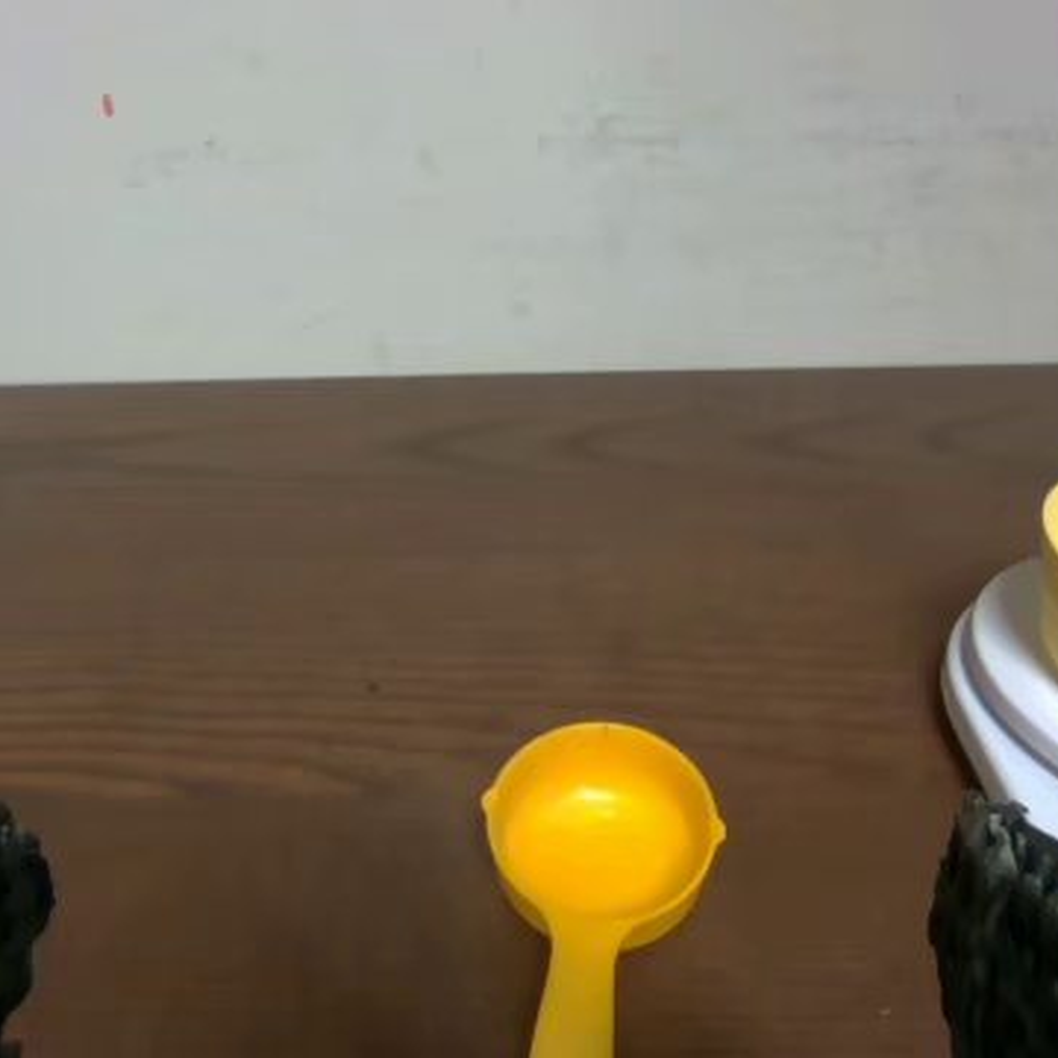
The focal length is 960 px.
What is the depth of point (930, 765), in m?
0.329
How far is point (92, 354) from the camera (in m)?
0.595
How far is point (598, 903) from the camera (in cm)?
27.2
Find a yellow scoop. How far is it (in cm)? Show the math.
Location: (603, 827)
Endpoints: (517, 905), (710, 865)
Apparent size = sqrt((710 - 517)^2 + (905 - 865)^2) = 197 px
Physical size ≈ 5.5 cm
Depth = focal length * physical size / apparent size = 960 * 5.5 / 197 = 26.8 cm
